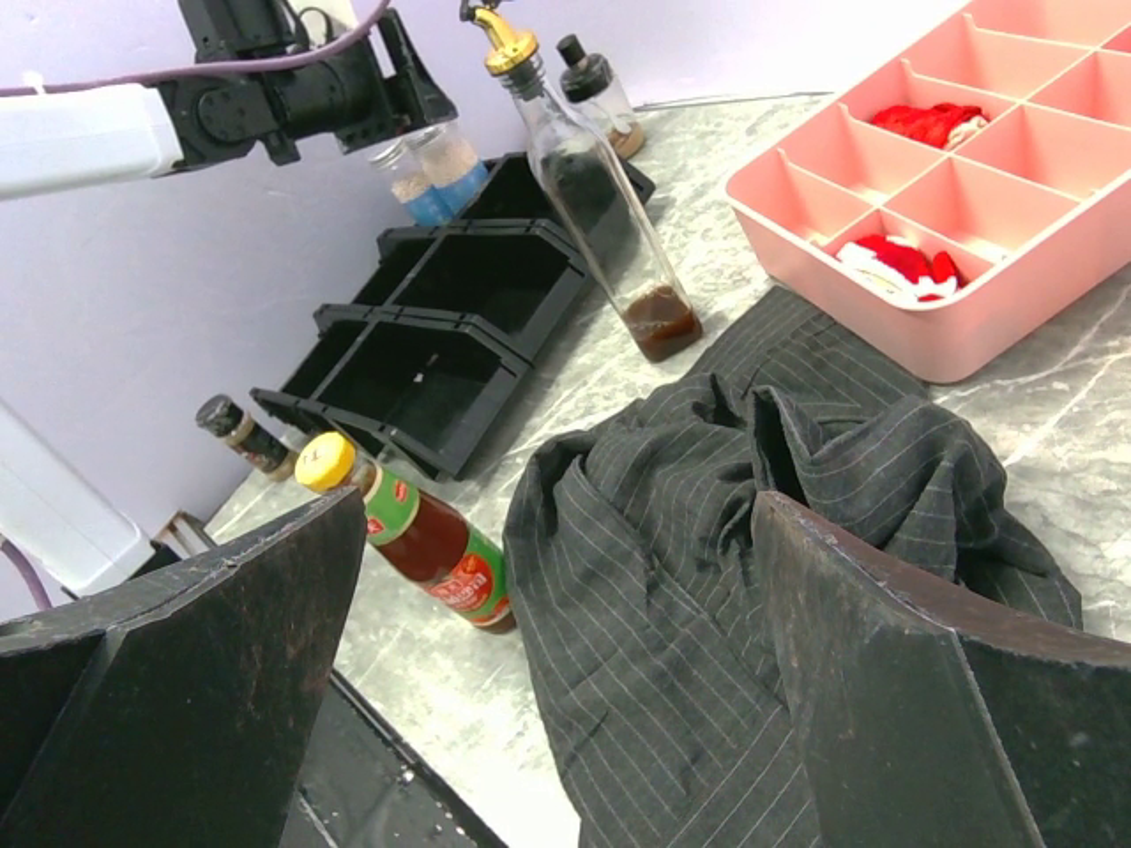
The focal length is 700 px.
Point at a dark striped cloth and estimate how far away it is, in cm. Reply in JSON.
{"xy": [638, 599], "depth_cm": 40.8}
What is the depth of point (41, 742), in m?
0.063
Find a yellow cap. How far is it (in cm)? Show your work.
Pixel: (324, 463)
Opposite edges: (312, 487), (338, 435)
Span in the image = √((338 − 312)² + (487 − 435)²) = 58 px
True span ≈ 3.1 cm
Depth = focal length × true span / span in the image = 700 × 3.1 / 58 = 37.4 cm
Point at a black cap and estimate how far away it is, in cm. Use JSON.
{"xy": [221, 414], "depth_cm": 68.5}
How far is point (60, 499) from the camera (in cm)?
44.8
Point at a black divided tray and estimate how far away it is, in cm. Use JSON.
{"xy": [414, 370], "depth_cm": 72.0}
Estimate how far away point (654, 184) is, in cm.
70.2
